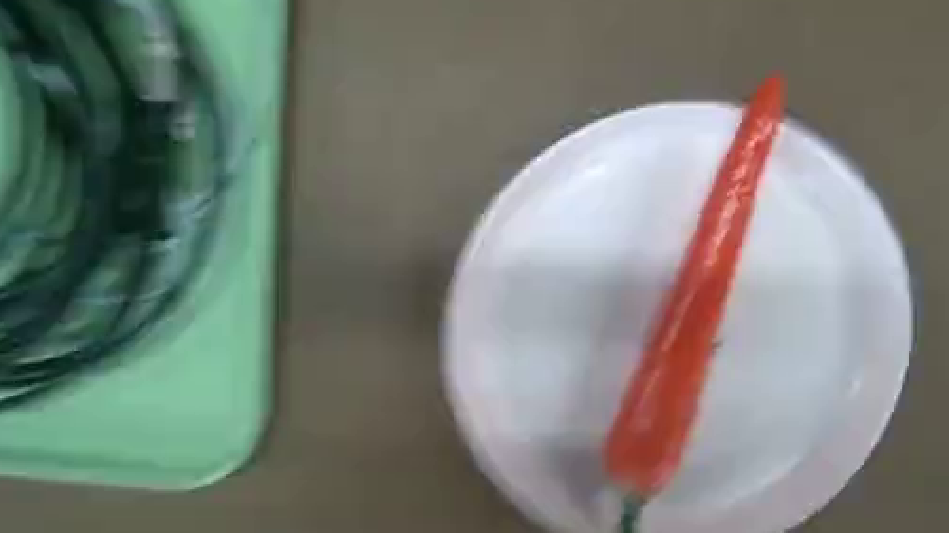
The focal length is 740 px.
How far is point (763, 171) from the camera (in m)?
0.284
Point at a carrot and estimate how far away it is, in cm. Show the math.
Location: (657, 410)
Edges: (628, 487), (783, 100)
Size in pixels = sqrt((783 - 628)^2 + (487 - 100)^2) = 417 px
Physical size ≈ 16.3 cm
Distance = focal length * physical size / size in pixels = 740 * 16.3 / 417 = 28.9 cm
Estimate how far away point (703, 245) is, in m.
0.288
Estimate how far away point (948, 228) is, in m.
0.301
